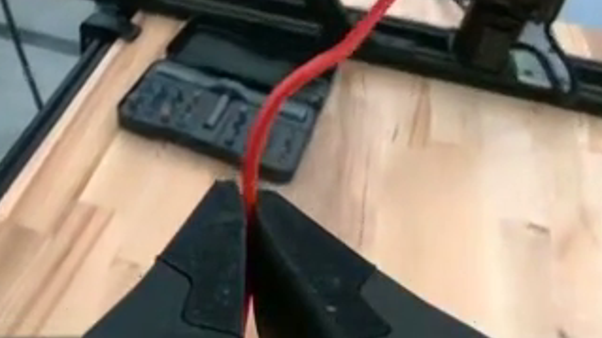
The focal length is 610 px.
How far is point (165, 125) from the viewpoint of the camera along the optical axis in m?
0.492

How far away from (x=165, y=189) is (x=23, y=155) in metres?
0.118

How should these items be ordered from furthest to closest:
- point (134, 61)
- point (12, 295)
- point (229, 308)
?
1. point (134, 61)
2. point (12, 295)
3. point (229, 308)

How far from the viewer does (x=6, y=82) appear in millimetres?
1605

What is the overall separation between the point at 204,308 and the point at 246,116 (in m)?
0.457

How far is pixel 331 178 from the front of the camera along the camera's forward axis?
0.513 m

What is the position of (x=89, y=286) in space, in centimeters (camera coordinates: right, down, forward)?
(-13.9, 7.8, 39.4)

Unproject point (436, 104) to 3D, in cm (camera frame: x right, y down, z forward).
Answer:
(12.6, -6.3, 61.4)

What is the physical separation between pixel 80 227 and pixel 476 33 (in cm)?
41.8

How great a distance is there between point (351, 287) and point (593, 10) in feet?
6.055

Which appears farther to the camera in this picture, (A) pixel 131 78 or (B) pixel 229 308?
(A) pixel 131 78

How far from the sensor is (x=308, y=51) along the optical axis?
0.628 meters

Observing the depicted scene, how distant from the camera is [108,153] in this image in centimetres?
47.9

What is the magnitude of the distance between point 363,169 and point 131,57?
0.244 metres

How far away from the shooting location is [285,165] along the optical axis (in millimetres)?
489

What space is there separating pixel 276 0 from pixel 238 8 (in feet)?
0.140

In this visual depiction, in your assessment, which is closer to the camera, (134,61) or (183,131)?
(183,131)

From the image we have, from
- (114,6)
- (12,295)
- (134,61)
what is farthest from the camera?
(114,6)

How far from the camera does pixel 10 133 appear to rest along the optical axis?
147.8 centimetres

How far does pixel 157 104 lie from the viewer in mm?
507

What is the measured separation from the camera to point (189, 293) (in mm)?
67

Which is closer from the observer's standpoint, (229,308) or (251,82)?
(229,308)

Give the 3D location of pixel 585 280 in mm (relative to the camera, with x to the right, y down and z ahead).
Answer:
(200, 78, 493)
